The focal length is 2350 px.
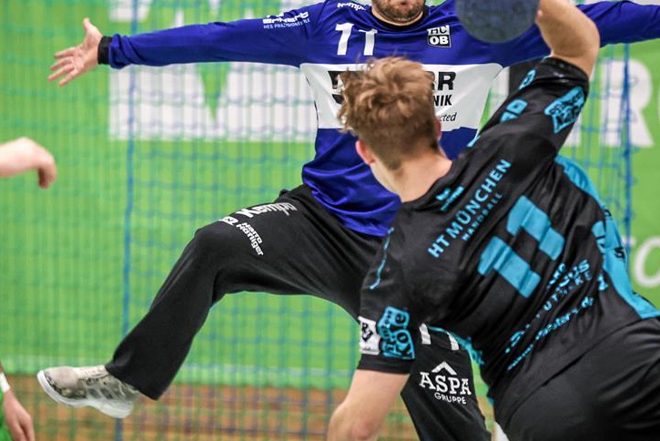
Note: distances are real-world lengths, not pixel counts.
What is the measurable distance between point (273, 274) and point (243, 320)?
590 cm

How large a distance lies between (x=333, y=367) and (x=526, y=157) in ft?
27.0

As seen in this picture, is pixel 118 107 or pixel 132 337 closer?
pixel 132 337

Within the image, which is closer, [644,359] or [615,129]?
[644,359]

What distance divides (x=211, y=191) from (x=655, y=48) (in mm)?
2892

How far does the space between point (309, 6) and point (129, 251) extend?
215 inches

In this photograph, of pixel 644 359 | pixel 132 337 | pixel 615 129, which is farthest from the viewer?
pixel 615 129

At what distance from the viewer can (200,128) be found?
48.2 ft

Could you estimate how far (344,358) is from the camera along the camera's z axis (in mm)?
14382

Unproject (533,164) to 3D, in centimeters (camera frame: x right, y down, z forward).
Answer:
(54, -15, 623)

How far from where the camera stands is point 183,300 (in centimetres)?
849

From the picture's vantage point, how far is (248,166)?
14.5 metres

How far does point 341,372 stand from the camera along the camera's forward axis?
46.2 feet

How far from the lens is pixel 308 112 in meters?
14.6

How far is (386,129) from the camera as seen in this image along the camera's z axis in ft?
20.6

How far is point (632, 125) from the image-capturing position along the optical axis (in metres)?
13.8

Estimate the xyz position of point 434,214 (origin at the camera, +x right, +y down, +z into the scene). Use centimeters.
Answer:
(27, -2, 614)

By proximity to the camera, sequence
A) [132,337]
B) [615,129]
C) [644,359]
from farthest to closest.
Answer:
[615,129] → [132,337] → [644,359]

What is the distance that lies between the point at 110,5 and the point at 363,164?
597cm

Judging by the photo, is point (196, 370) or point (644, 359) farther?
point (196, 370)

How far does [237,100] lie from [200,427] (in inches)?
80.2

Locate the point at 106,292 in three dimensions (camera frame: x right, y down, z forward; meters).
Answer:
(-1.41, 0.45, 14.79)

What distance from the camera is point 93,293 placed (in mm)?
14801
